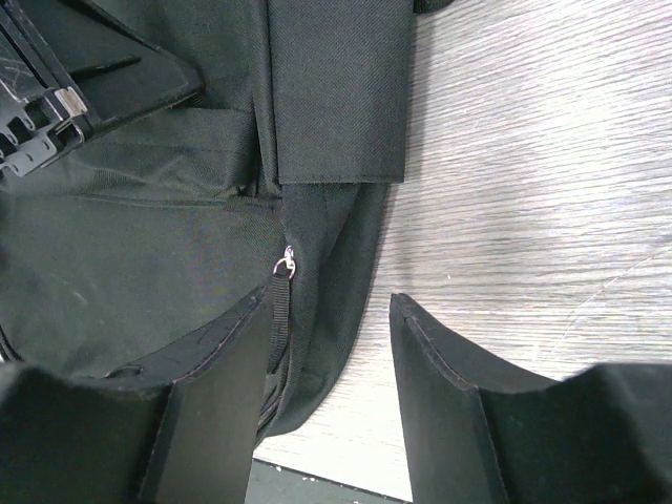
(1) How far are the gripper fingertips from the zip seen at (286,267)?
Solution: Around 1.8 inches
